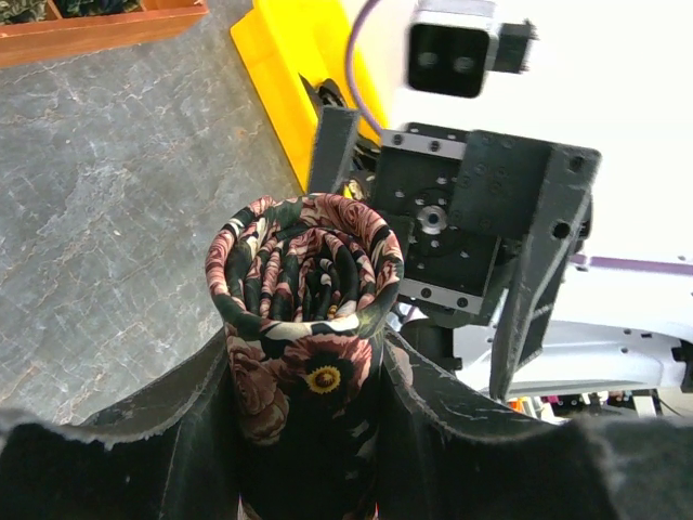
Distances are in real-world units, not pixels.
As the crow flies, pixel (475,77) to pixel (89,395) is 12in.
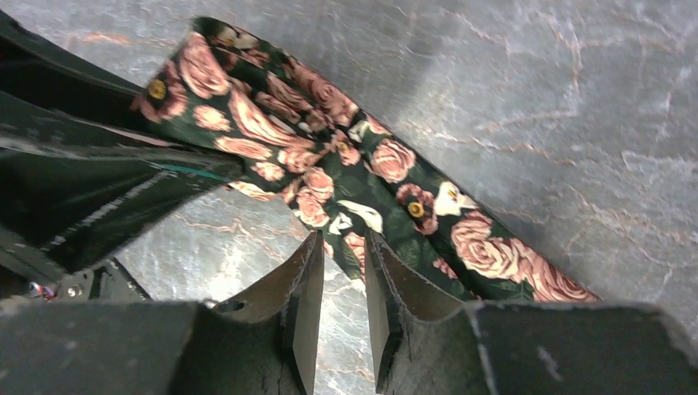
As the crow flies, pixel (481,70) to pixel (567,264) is 3in.
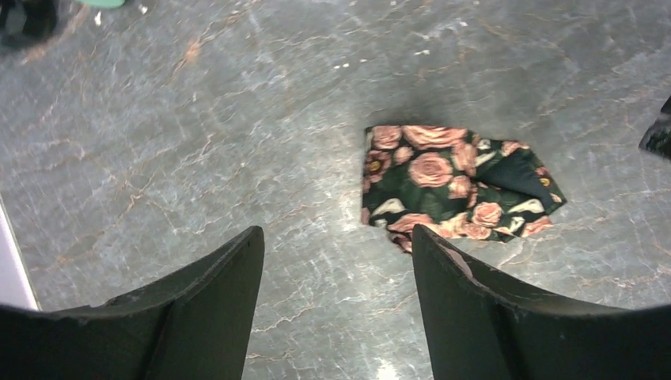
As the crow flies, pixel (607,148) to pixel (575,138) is 1in.
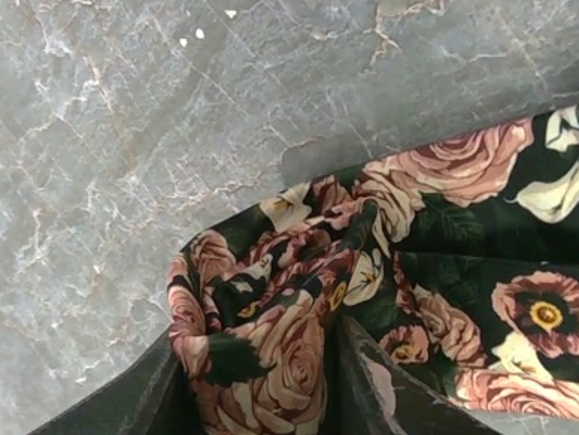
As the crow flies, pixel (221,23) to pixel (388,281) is 3in.
